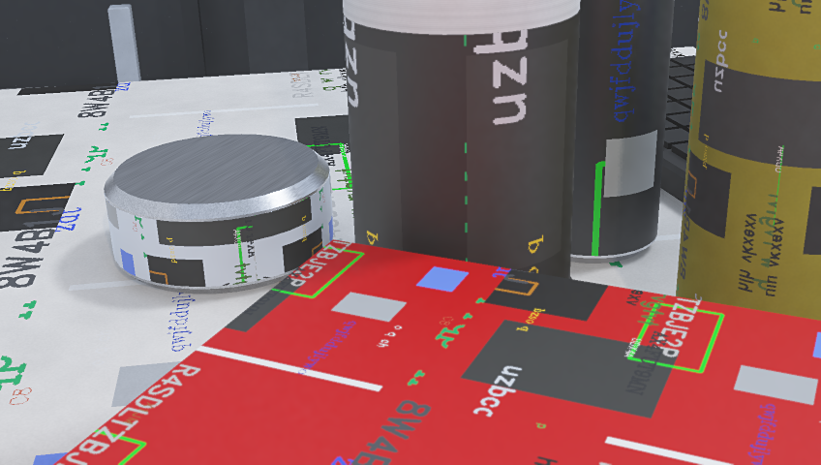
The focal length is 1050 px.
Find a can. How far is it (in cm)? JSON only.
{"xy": [219, 212], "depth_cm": 36.3}
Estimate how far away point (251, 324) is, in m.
0.224
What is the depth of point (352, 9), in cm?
25.4
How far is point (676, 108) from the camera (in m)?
0.510
